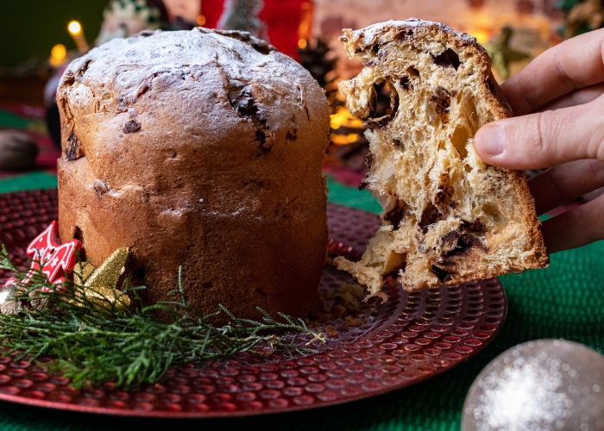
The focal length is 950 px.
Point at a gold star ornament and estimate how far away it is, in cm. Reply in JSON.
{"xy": [103, 281], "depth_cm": 42.9}
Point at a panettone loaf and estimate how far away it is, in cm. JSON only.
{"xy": [197, 167], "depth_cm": 43.1}
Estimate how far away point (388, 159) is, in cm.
47.0
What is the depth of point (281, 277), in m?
0.460
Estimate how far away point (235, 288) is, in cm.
45.1
